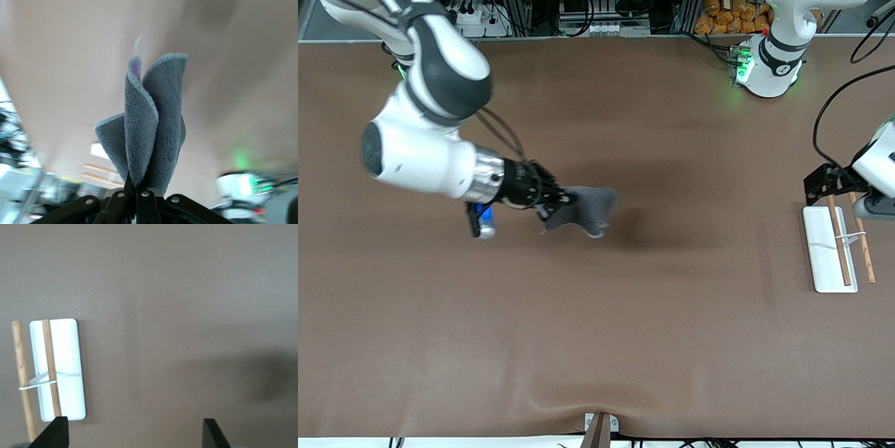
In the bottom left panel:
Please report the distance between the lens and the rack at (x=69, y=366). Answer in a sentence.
The camera sees the rack at (x=69, y=366) at a depth of 53.0 cm.

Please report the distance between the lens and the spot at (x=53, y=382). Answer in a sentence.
The camera sees the spot at (x=53, y=382) at a depth of 43.2 cm.

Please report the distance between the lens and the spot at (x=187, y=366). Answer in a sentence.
The camera sees the spot at (x=187, y=366) at a depth of 53.7 cm.

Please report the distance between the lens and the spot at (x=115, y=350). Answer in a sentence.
The camera sees the spot at (x=115, y=350) at a depth of 53.4 cm.

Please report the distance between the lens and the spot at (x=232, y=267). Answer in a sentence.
The camera sees the spot at (x=232, y=267) at a depth of 52.2 cm.

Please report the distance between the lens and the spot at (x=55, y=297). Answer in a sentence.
The camera sees the spot at (x=55, y=297) at a depth of 52.6 cm.

